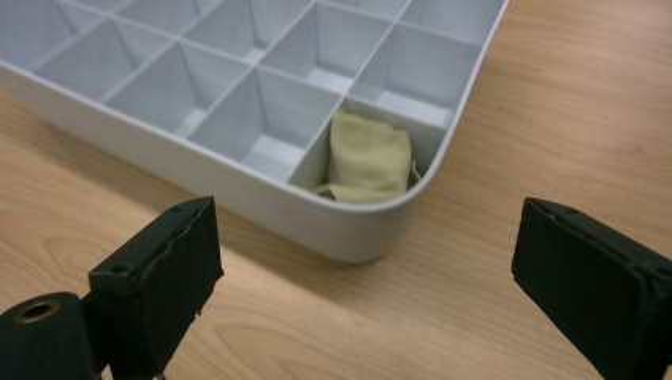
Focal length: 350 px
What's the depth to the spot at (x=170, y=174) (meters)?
0.205 m
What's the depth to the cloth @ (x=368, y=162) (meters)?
0.180 m
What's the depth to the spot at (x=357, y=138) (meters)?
0.185 m
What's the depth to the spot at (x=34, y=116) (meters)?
0.269 m
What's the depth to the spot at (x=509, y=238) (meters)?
0.206 m
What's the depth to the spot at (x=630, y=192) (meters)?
0.220 m
